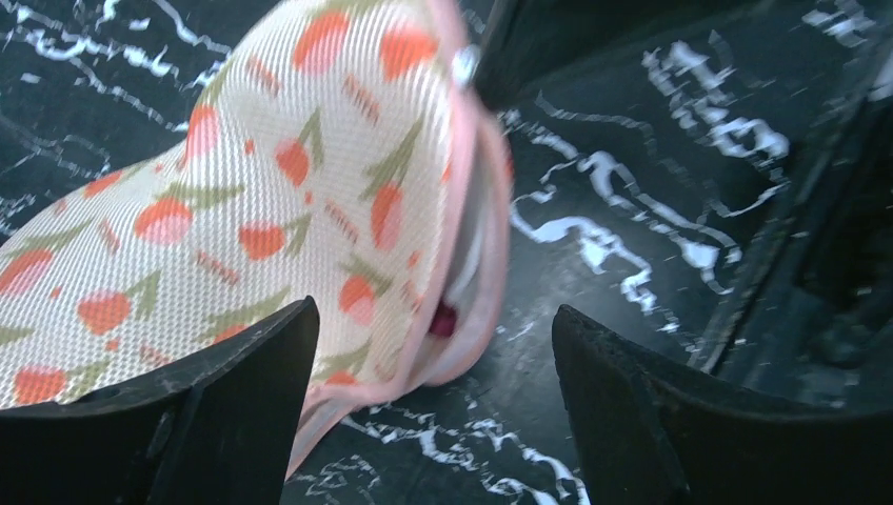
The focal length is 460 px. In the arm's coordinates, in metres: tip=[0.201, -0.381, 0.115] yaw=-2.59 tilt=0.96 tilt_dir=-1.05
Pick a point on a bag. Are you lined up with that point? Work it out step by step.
Bag: at (237, 226)
Spot straight below the gripper: (429, 307)
Error right in the image ≈ -0.087 m
Error up in the image ≈ 0.037 m
Image right, in the arm's axes = (cos(yaw), sin(yaw)) = (cos(-2.59), sin(-2.59)) = (-0.852, -0.524)
Image up, in the arm's axes = (-sin(yaw), cos(yaw)) = (0.524, -0.852)
Move = error right × image right + error up × image up = -0.087 × (-0.852, -0.524) + 0.037 × (0.524, -0.852) = (0.094, 0.014) m
Target = tip + move = (0.201, -0.381) + (0.094, 0.014) = (0.295, -0.367) m
Length of the move = √(0.094² + 0.014²) = 0.095 m
Lined up (within 0.02 m)? 0.095 ≥ 0.02, so no
